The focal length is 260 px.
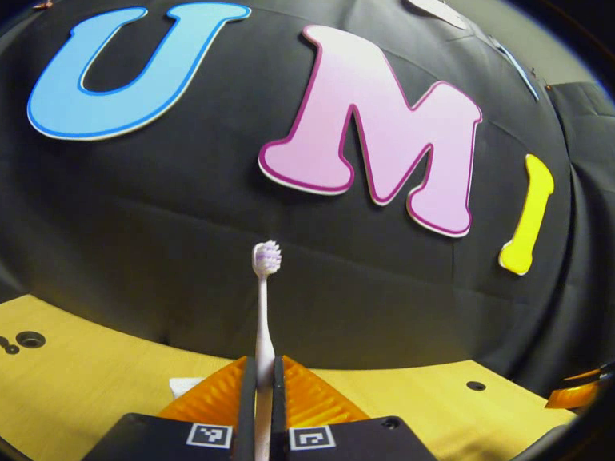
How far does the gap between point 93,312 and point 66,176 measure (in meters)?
0.25

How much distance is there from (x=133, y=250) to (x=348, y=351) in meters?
0.38

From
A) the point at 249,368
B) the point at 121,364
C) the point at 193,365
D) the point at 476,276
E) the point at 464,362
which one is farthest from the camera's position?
the point at 464,362

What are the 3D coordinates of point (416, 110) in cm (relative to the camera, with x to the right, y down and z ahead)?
(17.0, -20.5, 32.4)

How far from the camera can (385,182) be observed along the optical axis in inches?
13.03

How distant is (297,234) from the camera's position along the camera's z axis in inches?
12.73

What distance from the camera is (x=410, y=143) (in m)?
0.33

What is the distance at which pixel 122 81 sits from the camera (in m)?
0.21

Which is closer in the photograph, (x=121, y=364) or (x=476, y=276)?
(x=121, y=364)

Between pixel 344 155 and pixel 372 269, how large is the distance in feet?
0.60

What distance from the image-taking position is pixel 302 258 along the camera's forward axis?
1.089 ft

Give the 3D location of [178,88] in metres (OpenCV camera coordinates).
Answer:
(-0.148, -0.204, 0.241)

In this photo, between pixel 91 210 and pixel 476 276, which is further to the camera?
pixel 476 276

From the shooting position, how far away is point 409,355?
1.438ft

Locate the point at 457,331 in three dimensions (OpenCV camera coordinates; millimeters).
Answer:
(342, 241, 454)

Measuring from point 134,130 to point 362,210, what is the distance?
0.32 m

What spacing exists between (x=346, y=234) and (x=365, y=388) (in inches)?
12.32

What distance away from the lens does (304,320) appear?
0.35 meters

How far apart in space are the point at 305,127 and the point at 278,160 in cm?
6.0

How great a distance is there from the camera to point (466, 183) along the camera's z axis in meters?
0.37

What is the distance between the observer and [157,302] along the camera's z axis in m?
0.30

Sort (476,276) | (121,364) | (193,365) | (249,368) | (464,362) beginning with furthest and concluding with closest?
(464,362)
(476,276)
(193,365)
(121,364)
(249,368)
